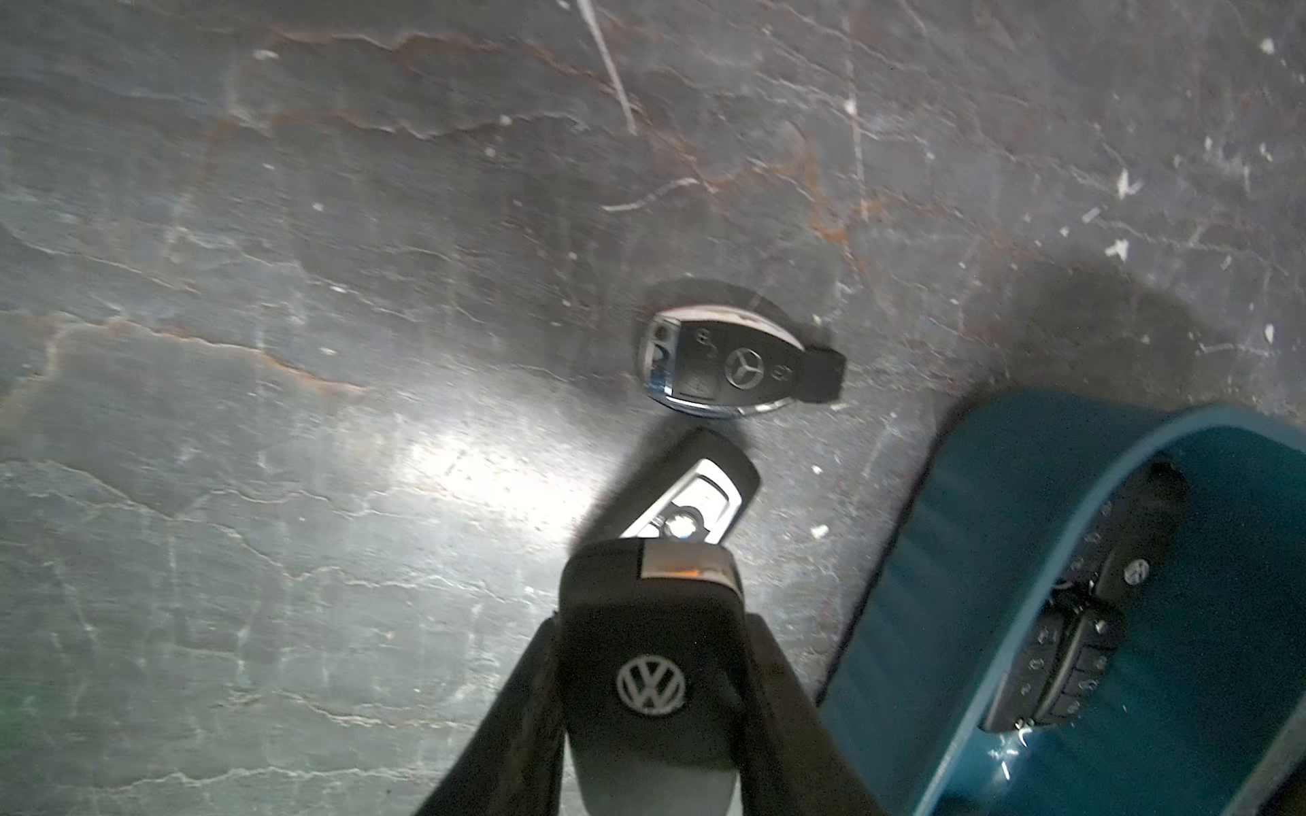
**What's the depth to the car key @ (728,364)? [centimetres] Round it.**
15cm.

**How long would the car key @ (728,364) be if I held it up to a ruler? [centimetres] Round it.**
7cm.

